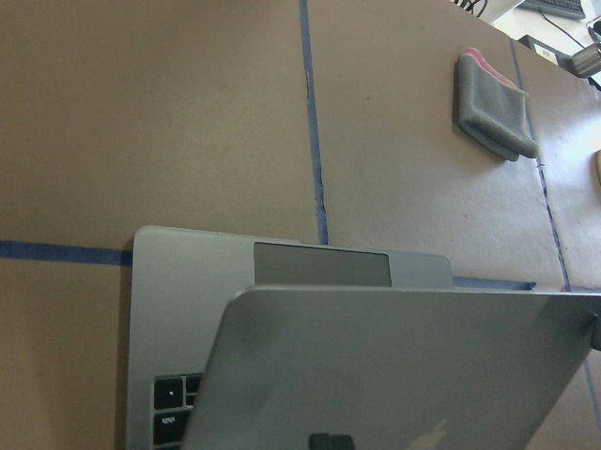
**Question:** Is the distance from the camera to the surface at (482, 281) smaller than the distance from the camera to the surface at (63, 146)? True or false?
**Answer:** False.

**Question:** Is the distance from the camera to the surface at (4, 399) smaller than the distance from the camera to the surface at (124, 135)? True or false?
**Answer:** True.

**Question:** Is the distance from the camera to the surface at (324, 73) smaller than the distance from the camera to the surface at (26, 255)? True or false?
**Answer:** False.

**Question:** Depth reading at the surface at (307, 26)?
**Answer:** 43.5 centimeters.

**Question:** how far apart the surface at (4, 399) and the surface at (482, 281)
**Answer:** 42.5 centimeters.

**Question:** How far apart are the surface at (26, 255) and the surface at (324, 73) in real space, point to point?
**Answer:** 30.4 centimeters.

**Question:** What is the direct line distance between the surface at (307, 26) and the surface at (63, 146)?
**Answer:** 26.8 centimeters.

